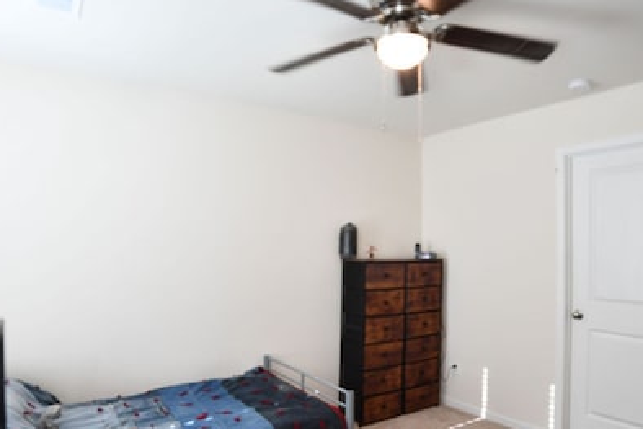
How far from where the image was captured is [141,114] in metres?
3.18

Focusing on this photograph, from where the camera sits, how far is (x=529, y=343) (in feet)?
11.2

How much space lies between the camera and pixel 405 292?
3824 millimetres

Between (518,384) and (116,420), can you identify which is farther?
(518,384)

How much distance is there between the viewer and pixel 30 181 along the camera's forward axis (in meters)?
2.84

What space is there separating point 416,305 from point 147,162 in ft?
7.92

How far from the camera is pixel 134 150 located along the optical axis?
3.15 metres

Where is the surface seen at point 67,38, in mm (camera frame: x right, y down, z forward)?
(-1311, -902, 2538)

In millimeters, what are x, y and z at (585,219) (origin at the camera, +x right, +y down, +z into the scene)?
(1926, 43, 3215)

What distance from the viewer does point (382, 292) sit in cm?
370

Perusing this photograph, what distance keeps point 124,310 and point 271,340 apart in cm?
110

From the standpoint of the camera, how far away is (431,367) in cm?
395

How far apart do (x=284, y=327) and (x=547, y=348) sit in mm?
2041

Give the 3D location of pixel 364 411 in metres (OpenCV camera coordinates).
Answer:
(0.35, 1.60, 3.52)

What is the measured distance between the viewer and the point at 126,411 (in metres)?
2.64

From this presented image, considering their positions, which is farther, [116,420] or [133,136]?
[133,136]

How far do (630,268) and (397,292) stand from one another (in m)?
1.70

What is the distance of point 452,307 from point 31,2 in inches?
141

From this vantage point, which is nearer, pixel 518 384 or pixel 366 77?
pixel 366 77

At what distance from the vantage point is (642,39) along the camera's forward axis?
7.60 feet

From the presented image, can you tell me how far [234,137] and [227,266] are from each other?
37.9 inches
